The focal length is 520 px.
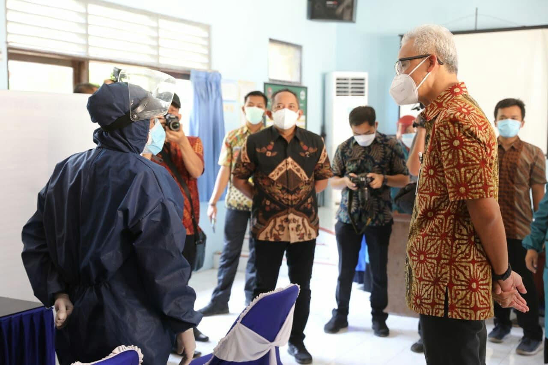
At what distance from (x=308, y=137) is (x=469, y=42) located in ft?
15.2

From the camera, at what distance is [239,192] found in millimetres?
3951

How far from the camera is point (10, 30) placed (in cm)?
379

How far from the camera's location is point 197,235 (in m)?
3.01

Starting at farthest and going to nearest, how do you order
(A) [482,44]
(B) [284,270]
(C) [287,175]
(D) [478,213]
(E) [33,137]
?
(A) [482,44]
(B) [284,270]
(C) [287,175]
(E) [33,137]
(D) [478,213]

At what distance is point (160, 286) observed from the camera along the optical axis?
1.59m

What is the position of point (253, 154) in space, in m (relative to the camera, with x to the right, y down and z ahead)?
(-0.12, -0.16, 2.95)

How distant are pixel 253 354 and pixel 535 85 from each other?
5898mm

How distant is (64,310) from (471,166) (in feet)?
4.28

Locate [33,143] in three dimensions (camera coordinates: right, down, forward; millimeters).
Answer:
(-1072, -174, 2340)

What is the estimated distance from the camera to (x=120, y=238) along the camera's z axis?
158 cm

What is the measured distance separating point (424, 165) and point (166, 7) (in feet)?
13.3

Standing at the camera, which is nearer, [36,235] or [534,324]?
[36,235]

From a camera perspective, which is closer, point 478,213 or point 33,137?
point 478,213

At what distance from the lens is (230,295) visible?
173 inches

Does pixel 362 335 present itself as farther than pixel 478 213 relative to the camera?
Yes

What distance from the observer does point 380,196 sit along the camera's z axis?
3.48 m

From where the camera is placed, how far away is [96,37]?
4445mm

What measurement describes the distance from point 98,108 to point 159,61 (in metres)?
3.62

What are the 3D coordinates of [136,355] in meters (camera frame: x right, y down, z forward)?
(-0.35, 0.44, 1.32)

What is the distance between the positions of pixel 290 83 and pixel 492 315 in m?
5.58

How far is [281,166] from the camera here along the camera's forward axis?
2.89 meters

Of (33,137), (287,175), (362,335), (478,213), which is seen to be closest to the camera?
(478,213)
